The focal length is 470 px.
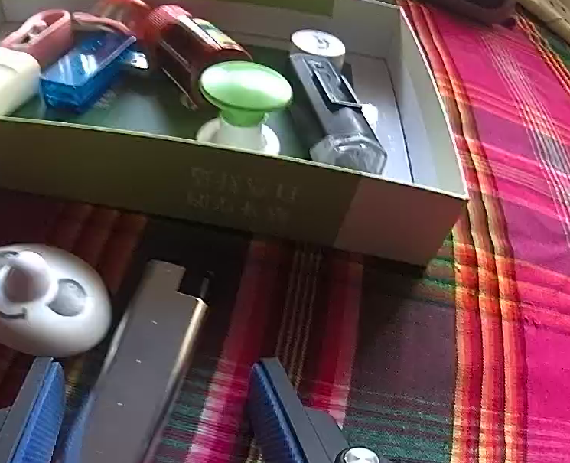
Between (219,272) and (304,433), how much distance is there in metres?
0.072

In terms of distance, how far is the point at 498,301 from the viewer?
163 millimetres

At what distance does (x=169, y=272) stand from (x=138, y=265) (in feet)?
0.055

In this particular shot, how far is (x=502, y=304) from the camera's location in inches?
6.41

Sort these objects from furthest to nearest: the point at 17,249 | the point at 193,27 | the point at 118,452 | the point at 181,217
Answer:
the point at 193,27
the point at 181,217
the point at 17,249
the point at 118,452

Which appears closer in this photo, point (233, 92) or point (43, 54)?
point (233, 92)

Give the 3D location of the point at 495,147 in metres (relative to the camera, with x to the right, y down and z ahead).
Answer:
(0.114, -0.044, 0.230)

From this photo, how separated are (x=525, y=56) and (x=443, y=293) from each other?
28.2 cm

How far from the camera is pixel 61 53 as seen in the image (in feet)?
0.675

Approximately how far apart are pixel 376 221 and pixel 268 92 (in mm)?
58

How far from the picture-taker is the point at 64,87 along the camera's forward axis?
17.6 centimetres

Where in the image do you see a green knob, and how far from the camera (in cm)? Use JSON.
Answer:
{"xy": [246, 92], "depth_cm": 15.9}

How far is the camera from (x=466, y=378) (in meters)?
0.140

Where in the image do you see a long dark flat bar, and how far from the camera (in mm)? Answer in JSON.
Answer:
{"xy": [129, 389], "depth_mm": 110}

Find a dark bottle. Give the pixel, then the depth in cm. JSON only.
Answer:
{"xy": [336, 105], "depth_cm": 17.8}

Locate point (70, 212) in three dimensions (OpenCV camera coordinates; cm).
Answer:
(-7.4, -0.7, 15.2)

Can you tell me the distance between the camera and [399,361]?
0.140 meters

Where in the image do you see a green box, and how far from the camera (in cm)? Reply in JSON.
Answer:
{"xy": [125, 182], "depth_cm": 14.6}

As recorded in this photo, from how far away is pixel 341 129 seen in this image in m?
0.171

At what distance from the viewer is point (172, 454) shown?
109mm

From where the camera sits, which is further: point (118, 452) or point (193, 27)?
point (193, 27)
